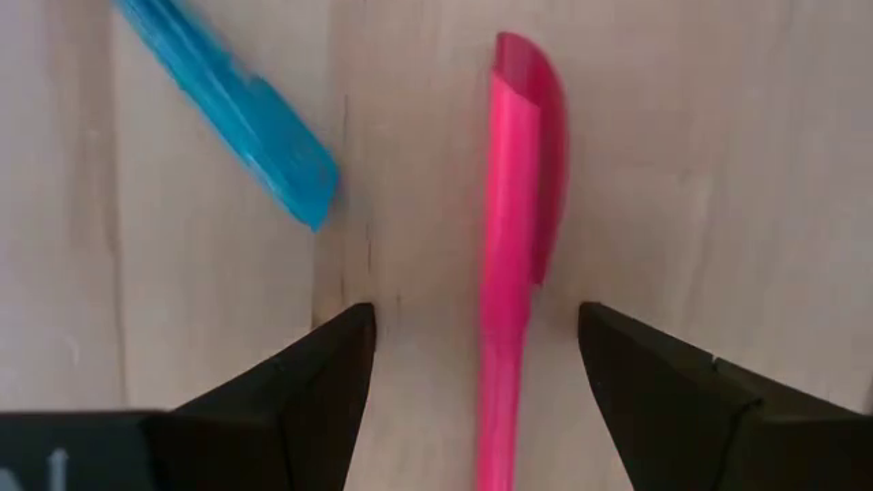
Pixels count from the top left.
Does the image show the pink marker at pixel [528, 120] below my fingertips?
No.

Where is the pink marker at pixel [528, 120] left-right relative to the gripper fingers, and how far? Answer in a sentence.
The left-right offset of the pink marker with respect to the end effector is 0.009 m to the right.

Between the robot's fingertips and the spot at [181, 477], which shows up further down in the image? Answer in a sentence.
The spot at [181, 477] is further down in the image.

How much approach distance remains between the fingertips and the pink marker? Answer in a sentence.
Along where the gripper points, the separation between its tips and the pink marker is 0.005 m.

